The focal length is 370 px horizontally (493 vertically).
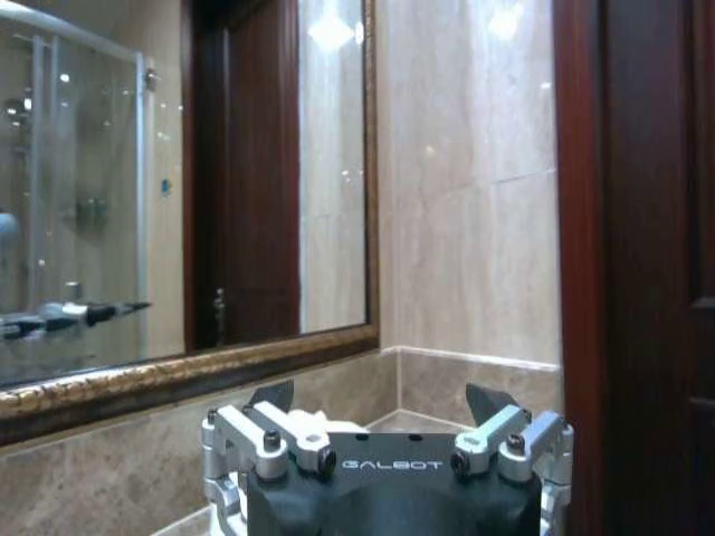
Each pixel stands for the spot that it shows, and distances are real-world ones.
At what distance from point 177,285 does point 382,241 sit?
3.760 ft

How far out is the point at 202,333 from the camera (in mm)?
1576

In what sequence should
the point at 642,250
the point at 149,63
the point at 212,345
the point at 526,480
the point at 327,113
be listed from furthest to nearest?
the point at 149,63 → the point at 212,345 → the point at 327,113 → the point at 642,250 → the point at 526,480

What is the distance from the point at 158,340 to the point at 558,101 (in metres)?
1.787

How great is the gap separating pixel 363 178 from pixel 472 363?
0.403 m

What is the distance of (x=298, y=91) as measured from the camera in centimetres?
119.1

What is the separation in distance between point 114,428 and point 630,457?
2.937ft

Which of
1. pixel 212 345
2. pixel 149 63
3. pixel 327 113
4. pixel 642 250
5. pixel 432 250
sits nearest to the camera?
pixel 642 250

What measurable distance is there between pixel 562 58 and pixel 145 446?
0.854m

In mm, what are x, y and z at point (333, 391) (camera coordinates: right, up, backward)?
(-57, -187, -749)

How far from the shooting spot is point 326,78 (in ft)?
3.704

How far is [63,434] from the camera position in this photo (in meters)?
0.414

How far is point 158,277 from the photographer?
5.844ft

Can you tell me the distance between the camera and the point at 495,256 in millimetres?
800

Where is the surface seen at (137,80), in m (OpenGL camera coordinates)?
(-1.176, 0.748, -1.911)

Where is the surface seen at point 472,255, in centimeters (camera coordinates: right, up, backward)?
(25.4, 2.6, -83.3)

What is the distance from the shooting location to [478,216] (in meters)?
0.827

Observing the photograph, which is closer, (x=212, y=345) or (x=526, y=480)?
(x=526, y=480)

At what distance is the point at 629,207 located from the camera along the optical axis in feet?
2.384

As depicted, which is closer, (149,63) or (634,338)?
(634,338)

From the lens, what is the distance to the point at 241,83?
4.967ft

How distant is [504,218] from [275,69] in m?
0.985

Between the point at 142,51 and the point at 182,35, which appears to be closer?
the point at 182,35
